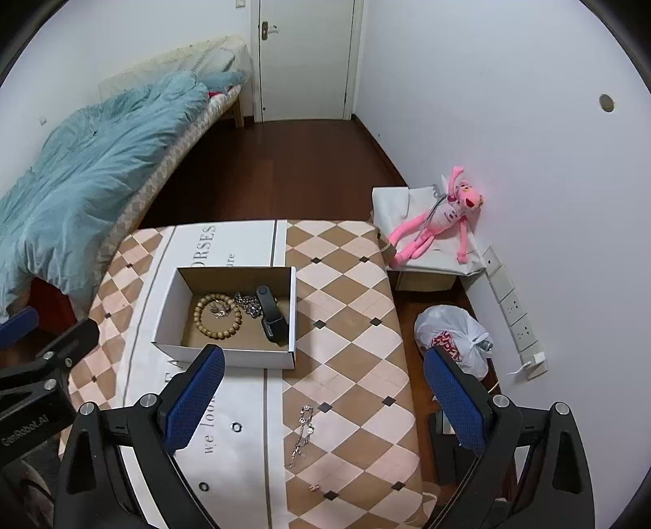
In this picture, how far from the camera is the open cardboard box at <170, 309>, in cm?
29.6 centimetres
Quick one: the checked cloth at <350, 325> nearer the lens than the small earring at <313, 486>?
no
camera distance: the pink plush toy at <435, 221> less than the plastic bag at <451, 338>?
no
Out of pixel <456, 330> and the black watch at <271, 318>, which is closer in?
the black watch at <271, 318>
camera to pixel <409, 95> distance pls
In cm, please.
101.9 centimetres
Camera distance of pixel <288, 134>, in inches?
71.2 inches
